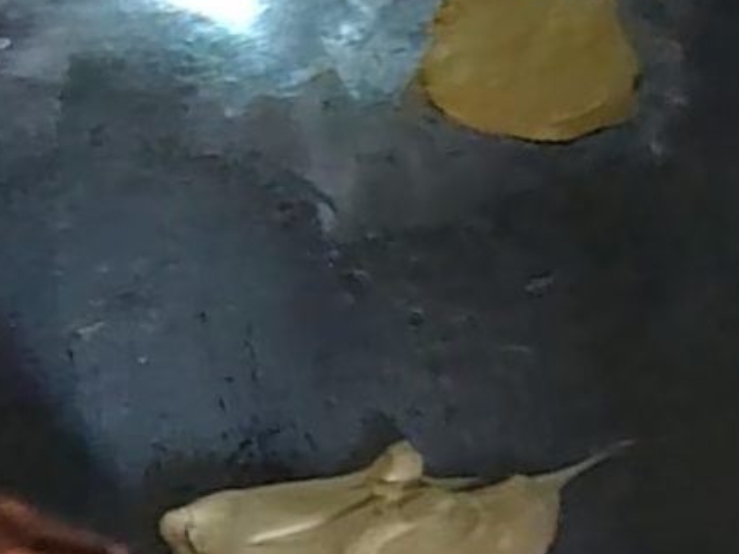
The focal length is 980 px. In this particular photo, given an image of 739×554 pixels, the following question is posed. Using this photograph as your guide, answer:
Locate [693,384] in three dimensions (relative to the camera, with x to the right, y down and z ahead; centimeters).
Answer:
(16.3, 5.4, 51.2)

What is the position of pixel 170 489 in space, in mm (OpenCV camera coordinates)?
(-98, 104, 470)

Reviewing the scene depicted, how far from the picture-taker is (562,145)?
0.552 meters

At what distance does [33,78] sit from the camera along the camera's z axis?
0.533 m

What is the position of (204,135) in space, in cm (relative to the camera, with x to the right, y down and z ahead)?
(-9.0, -7.7, 52.9)

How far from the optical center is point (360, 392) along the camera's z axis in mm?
493

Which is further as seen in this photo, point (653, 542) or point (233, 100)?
point (233, 100)

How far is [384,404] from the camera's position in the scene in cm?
49.2

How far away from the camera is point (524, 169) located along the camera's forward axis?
1.778ft

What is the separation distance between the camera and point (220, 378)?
0.490 metres

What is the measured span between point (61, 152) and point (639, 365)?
0.323m

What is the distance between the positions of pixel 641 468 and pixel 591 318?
0.260ft

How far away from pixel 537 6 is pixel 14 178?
0.315 meters

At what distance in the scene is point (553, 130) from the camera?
552 millimetres

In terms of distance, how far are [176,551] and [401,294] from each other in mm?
172

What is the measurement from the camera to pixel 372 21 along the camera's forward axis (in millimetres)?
577

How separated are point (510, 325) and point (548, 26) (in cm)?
18.4

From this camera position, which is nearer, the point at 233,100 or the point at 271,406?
the point at 271,406

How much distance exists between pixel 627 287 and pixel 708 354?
0.052 metres

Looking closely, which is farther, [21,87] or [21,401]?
[21,87]

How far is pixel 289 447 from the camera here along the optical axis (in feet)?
1.579
